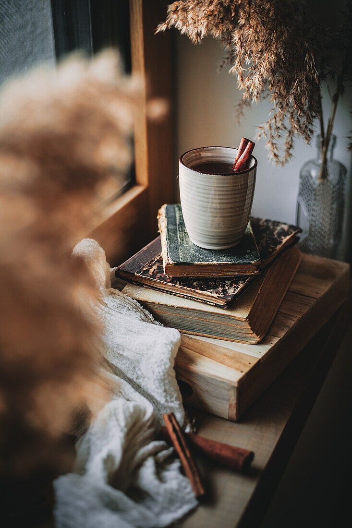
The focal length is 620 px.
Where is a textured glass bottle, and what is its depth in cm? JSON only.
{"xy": [321, 204], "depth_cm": 74.2}
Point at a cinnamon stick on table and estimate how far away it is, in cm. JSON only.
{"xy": [218, 451], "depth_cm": 52.2}
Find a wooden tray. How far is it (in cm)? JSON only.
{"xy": [267, 359], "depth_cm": 58.9}
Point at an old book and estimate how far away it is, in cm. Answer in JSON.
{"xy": [206, 286], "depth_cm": 60.6}
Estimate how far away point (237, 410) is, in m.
0.561
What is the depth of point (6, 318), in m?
0.339
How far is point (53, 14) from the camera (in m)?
0.589
